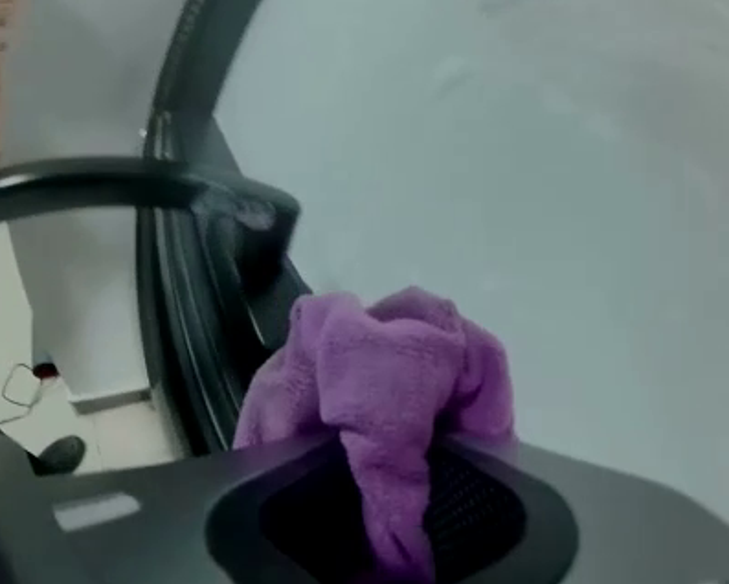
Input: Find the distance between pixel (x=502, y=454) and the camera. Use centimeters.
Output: 6.7 centimeters
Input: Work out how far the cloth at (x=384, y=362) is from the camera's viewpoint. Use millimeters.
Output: 82 millimeters
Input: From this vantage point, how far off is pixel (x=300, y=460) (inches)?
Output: 2.8 inches
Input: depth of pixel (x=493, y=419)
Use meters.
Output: 0.085 meters
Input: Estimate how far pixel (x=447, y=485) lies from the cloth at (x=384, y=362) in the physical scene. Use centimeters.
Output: 4.5 centimeters
